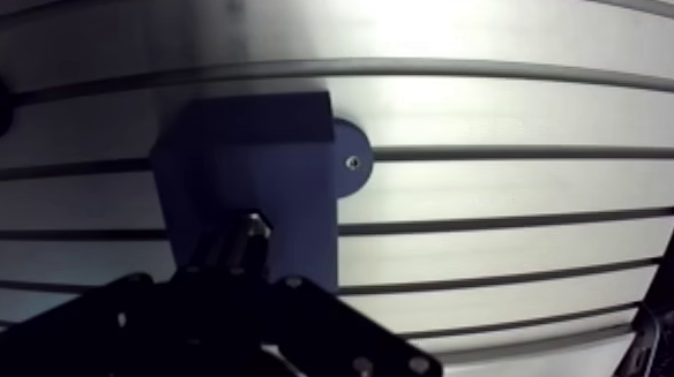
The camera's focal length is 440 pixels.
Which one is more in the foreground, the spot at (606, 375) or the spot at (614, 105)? The spot at (614, 105)
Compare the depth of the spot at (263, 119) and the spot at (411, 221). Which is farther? The spot at (411, 221)
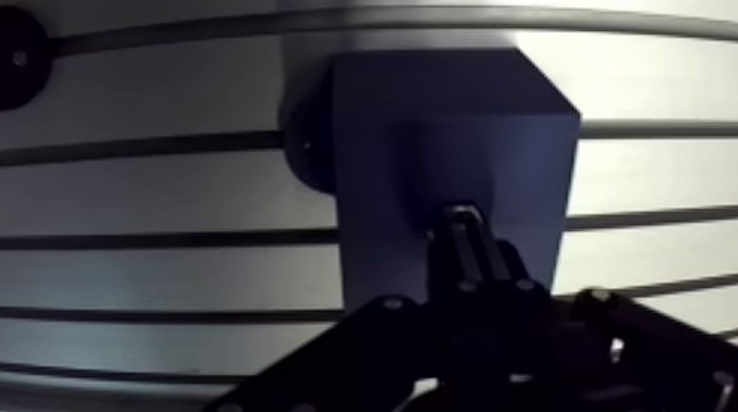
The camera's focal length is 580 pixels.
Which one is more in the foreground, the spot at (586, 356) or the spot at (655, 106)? The spot at (586, 356)
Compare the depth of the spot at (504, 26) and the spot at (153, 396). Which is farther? The spot at (153, 396)
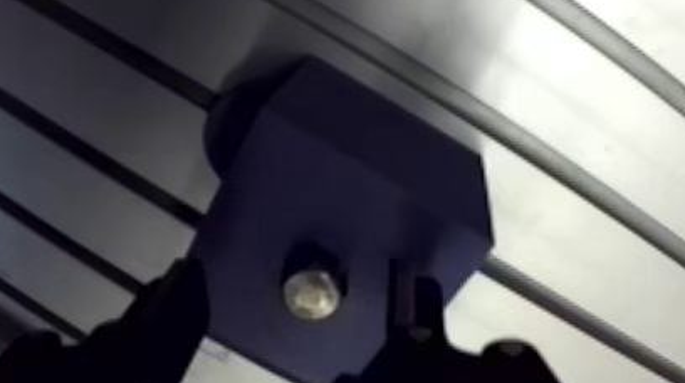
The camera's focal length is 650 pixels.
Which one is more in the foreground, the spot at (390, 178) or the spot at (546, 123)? The spot at (390, 178)
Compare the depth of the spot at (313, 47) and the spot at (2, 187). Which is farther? The spot at (2, 187)
